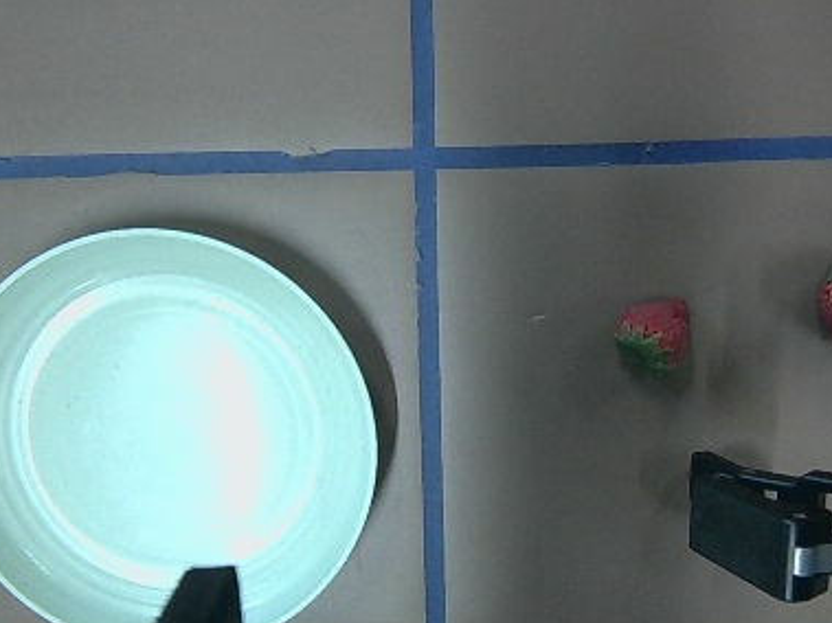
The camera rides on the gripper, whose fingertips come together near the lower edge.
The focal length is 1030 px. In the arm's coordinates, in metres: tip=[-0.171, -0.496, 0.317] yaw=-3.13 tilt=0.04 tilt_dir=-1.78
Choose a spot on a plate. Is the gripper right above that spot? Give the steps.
Plate: at (156, 413)
Spot straight below the gripper: (509, 314)
Offset right in the image ≈ -0.163 m
Offset up in the image ≈ -0.042 m
Image right, in the arm's axes = (cos(yaw), sin(yaw)) = (cos(-3.13), sin(-3.13)) = (-1.000, -0.012)
Image up, in the arm's axes = (-sin(yaw), cos(yaw)) = (0.012, -1.000)
Move = offset right * image right + offset up * image up = -0.163 * (-1.000, -0.012) + (-0.042) * (0.012, -1.000) = (0.162, 0.044) m
Goal = tip + move = (-0.171, -0.496) + (0.162, 0.044) = (-0.009, -0.452) m
Distance to move = sqrt(0.162^2 + 0.044^2) = 0.168 m
Lined up (within 0.02 m)? 0.168 >= 0.02, so no
